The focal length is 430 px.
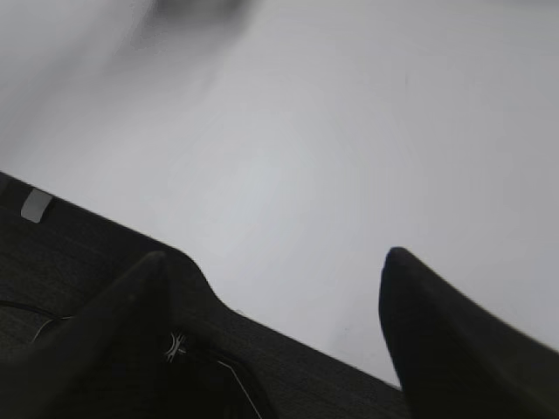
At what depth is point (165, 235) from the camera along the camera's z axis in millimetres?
338

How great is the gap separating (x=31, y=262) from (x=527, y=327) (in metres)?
1.055

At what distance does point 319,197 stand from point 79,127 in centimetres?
21.7

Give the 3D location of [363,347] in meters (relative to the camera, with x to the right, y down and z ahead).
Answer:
(0.058, 0.108, 0.301)

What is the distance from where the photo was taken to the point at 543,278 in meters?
0.310

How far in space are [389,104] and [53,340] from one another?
0.334 meters

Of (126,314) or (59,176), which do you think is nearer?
(126,314)

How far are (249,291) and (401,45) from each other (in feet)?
0.827

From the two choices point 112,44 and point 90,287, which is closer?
point 112,44

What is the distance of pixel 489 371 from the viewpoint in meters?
0.066

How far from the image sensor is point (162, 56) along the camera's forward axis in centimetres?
39.5

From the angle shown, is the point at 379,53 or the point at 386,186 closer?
the point at 386,186

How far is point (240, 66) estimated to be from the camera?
0.387 meters

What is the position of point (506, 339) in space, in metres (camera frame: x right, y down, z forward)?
(0.039, 0.026, 0.076)

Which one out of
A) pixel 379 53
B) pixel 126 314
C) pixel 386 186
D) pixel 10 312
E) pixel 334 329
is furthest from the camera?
pixel 10 312

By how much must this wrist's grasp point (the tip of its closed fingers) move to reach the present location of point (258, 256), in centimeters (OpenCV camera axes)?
(-1.6, 2.3, 20.6)

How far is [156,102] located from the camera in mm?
379

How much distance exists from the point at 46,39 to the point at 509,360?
0.462m

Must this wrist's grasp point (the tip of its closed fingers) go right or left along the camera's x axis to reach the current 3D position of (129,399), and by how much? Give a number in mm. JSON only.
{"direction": "left", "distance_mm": 31}

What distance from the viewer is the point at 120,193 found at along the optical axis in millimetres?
352

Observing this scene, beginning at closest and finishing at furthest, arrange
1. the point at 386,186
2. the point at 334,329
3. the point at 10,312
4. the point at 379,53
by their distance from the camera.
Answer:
the point at 334,329 < the point at 386,186 < the point at 379,53 < the point at 10,312

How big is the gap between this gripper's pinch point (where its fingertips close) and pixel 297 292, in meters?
0.202

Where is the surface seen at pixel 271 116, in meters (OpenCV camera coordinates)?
(-0.009, -0.066, 0.368)

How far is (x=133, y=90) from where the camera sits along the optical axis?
385 millimetres

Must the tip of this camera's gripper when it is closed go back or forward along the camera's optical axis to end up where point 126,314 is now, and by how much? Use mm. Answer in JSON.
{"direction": "back", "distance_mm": 32}

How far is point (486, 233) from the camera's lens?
1.058 feet

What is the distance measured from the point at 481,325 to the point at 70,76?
0.410 m
